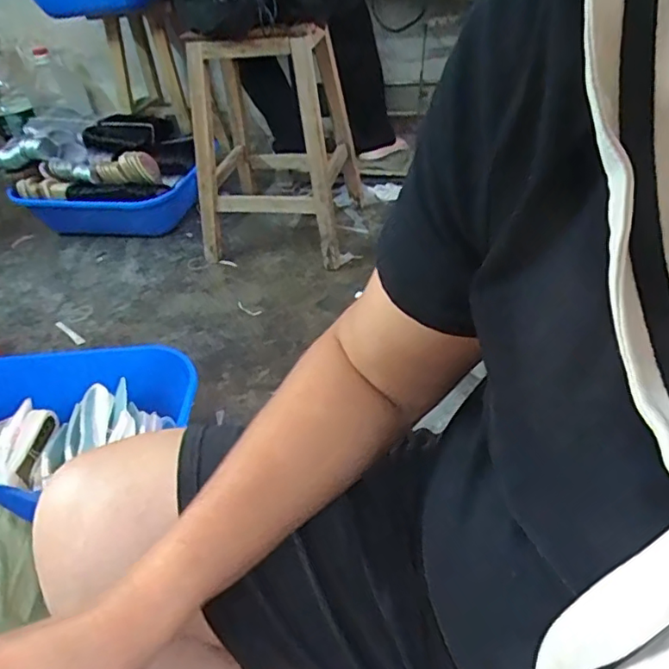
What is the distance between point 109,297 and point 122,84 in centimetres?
80.5

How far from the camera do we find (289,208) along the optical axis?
1557mm

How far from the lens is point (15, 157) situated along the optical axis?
167.3 centimetres

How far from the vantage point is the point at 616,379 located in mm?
188

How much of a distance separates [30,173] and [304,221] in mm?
835

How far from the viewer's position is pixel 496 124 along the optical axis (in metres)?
0.22

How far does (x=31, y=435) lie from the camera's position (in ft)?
3.16

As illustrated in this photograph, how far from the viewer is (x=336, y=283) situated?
1534 millimetres

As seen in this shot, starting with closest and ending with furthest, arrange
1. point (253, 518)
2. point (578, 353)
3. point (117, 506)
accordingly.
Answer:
point (578, 353)
point (253, 518)
point (117, 506)

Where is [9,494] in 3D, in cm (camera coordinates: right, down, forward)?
(-37.1, 18.2, 65.7)

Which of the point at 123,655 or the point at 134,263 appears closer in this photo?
the point at 123,655

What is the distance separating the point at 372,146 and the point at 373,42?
0.32m

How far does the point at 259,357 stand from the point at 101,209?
2.612ft

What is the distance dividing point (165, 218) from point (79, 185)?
26.1cm

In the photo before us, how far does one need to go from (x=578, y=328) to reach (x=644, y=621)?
0.10 metres

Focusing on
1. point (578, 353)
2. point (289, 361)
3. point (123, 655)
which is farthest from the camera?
point (289, 361)

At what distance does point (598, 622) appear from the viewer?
0.19 meters

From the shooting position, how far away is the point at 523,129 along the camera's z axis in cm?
21.0

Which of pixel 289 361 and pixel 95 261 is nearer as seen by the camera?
pixel 289 361

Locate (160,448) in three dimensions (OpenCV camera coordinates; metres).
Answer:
(-0.147, 0.096, 0.486)

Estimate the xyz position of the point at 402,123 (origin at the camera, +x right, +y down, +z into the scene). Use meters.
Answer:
(0.242, -0.755, 2.063)

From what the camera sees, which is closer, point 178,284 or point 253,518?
point 253,518

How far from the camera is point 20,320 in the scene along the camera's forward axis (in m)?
1.56
